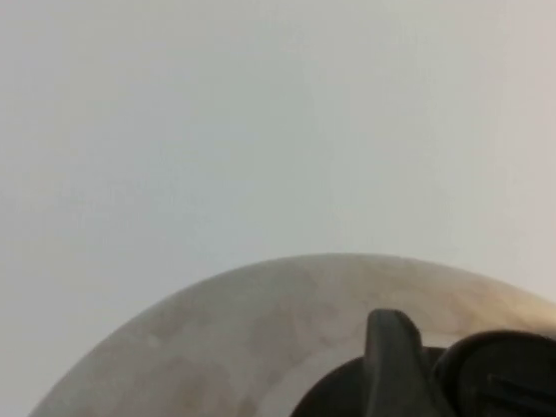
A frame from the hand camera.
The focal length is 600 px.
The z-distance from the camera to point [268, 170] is 41.1 centimeters.
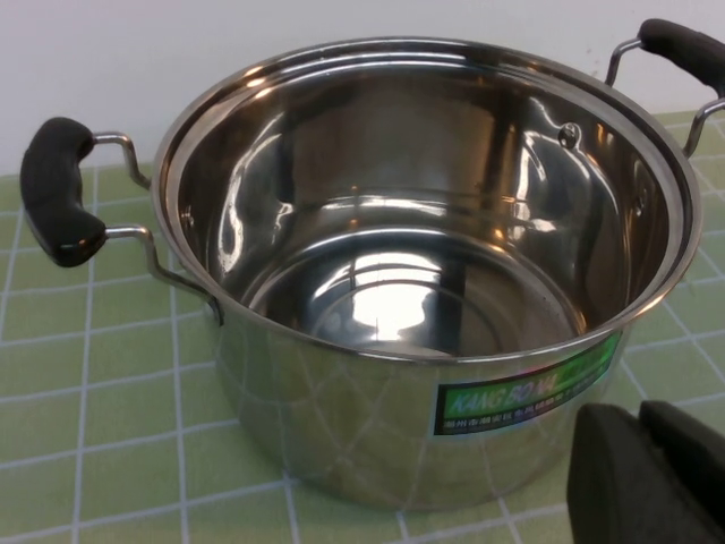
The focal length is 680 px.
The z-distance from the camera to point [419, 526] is 31.5 centimeters.
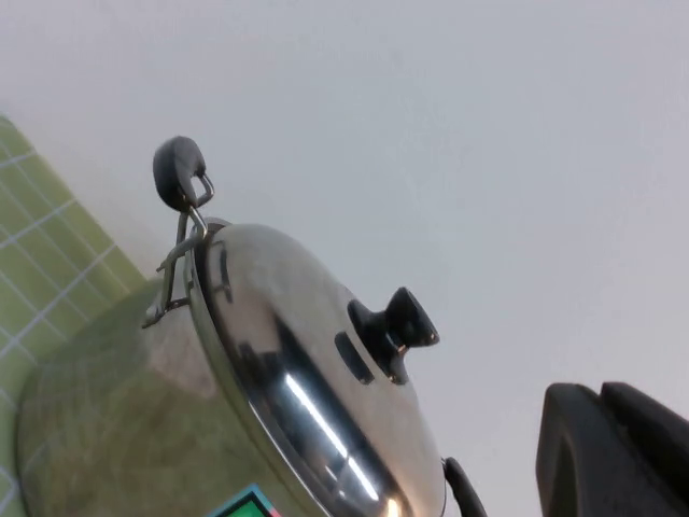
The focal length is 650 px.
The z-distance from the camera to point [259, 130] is 54.5 centimeters.
